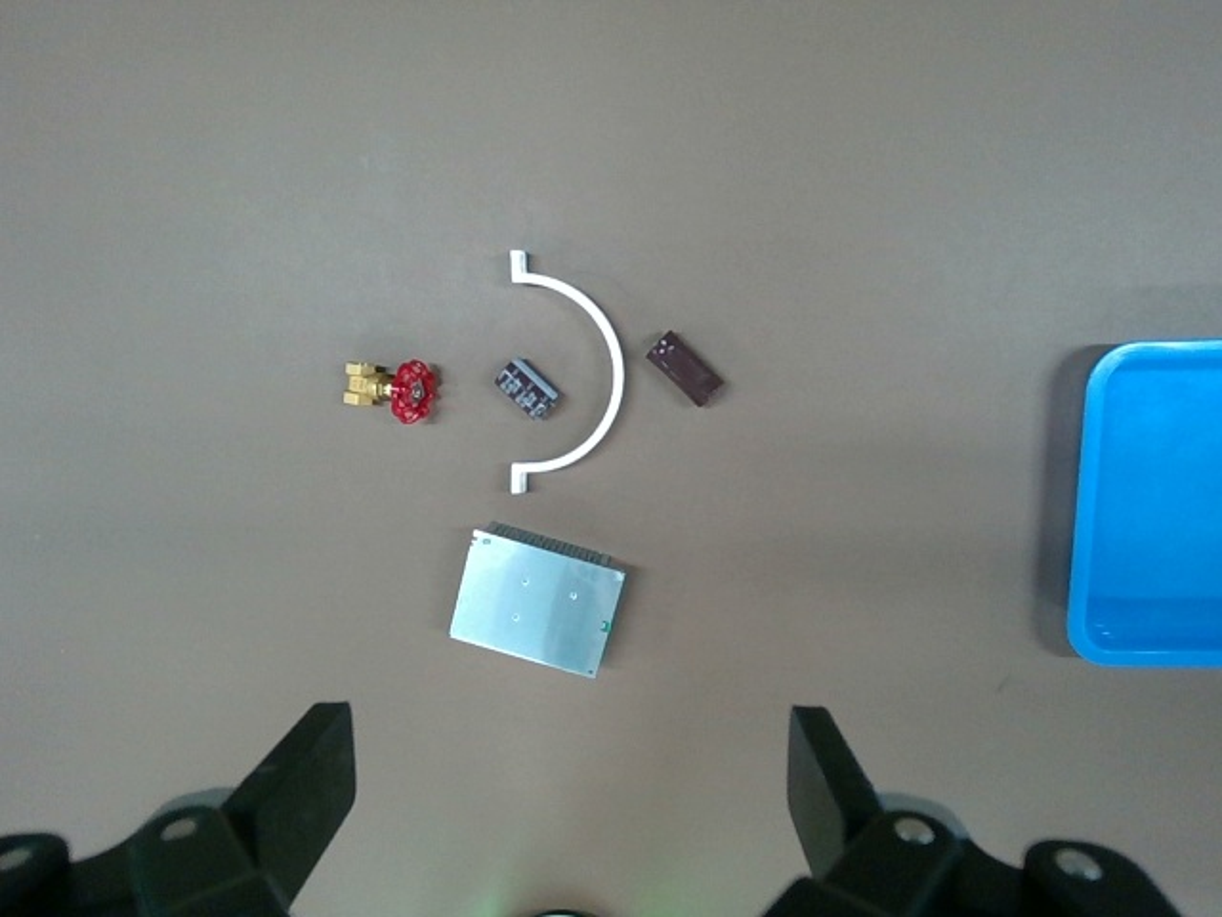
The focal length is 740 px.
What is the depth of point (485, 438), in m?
0.639
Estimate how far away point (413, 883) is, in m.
0.715
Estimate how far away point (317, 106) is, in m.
0.602
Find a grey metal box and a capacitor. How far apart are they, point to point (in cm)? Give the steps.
Grey metal box: pixel (543, 606), depth ≈ 62.1 cm
Capacitor: pixel (682, 365), depth ≈ 59.6 cm
Gap in the image plane ≈ 22.9 cm
Depth gap = 62.1 − 59.6 = 2.5 cm
Total distance = √(gap in the image plane² + depth gap²) = √(22.9² + 2.5²) = 23.0 cm
